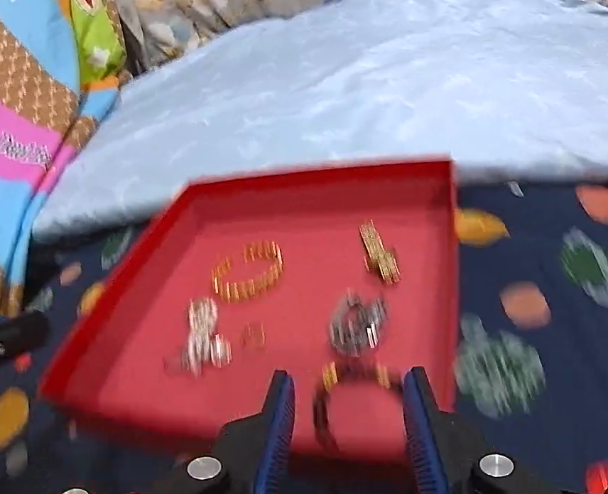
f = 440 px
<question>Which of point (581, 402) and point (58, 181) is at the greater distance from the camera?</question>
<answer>Point (58, 181).</answer>
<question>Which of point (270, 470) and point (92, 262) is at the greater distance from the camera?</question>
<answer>Point (92, 262).</answer>
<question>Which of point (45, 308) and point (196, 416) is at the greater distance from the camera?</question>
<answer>Point (45, 308).</answer>
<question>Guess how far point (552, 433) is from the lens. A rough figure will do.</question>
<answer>About 18 cm.</answer>
